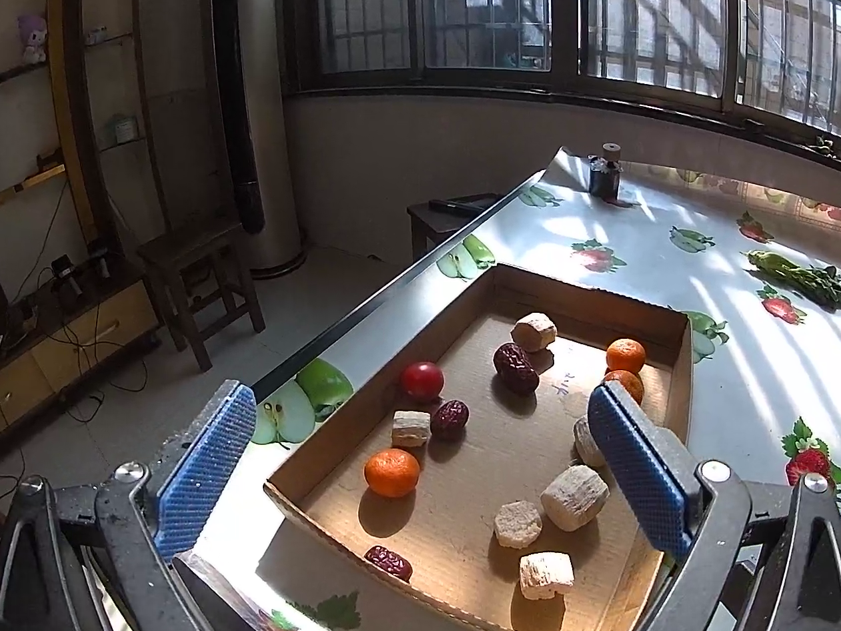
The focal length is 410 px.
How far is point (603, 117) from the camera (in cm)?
120.6
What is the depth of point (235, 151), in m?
1.669
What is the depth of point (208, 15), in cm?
135.9
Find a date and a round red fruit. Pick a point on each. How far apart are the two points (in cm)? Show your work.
Date: at (449, 417), depth ≈ 25.9 cm
Round red fruit: at (421, 381), depth ≈ 28.3 cm
Offset in the image plane ≈ 2.7 cm
Depth offset = 28.3 − 25.9 = 2.4 cm
Total distance = √(offset in the image plane² + depth offset²) = √(2.7² + 2.4²) = 3.6 cm
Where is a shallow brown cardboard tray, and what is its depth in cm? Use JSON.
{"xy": [683, 389], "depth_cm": 25.0}
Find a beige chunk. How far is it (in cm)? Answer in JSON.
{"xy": [409, 427], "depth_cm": 24.7}
